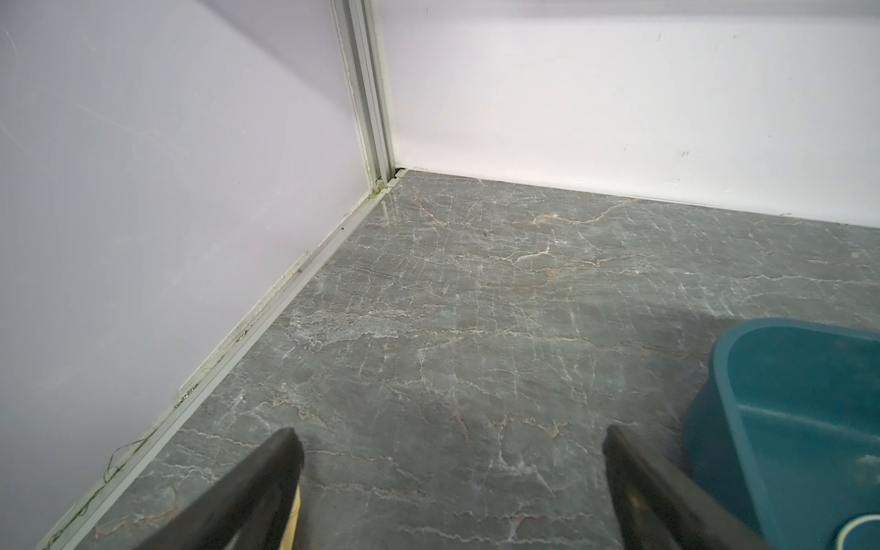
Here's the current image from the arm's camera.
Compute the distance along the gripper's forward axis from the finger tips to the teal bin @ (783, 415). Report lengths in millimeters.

Roughly 64 millimeters ahead of the tips.

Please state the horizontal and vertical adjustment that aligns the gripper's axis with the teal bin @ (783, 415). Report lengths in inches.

Shift 7.9 inches to the right and 2.6 inches down.

